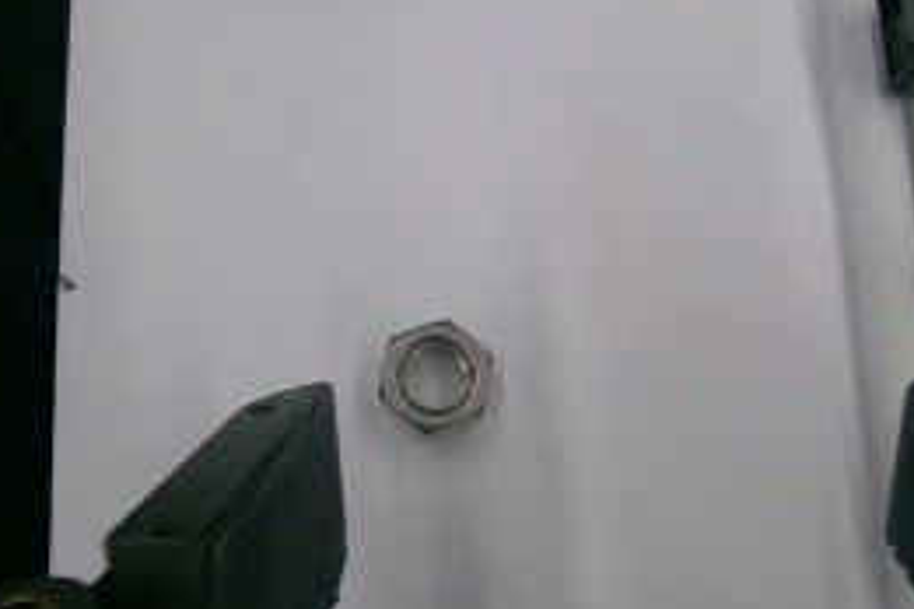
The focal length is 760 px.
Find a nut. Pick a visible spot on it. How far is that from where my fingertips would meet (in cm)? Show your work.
Where the fingertips would meet: pixel (608, 422), depth: about 11.2 cm
Nut: pixel (439, 344), depth: about 15.4 cm
Forward = object depth - fingertip depth = 15.4 - 11.2 = 4.2 cm
Right of the fingertips: about -3.1 cm
Down from the fingertips: about -1.3 cm
Distance = sqrt(forward^2 + right^2 + down^2) = sqrt(4.2^2 + (-3.1)^2 + (-1.3)^2) = 5.4 cm
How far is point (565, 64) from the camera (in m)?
0.177
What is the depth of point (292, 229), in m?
0.160
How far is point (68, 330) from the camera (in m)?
0.150
